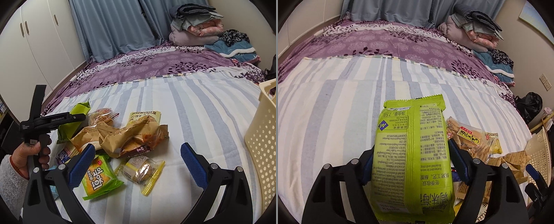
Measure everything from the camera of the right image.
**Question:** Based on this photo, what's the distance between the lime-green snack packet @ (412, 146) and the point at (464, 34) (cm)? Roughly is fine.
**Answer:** roughly 123 cm

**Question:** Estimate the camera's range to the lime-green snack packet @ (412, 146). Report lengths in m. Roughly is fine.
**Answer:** Roughly 0.08 m.

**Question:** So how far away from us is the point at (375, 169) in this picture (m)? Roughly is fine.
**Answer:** I'd say 0.07 m.

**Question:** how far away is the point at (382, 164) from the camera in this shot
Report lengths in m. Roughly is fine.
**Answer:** Maybe 0.08 m.

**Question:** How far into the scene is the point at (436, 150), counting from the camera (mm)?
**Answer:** Approximately 79 mm.

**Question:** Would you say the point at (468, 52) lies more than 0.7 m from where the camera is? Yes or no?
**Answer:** yes

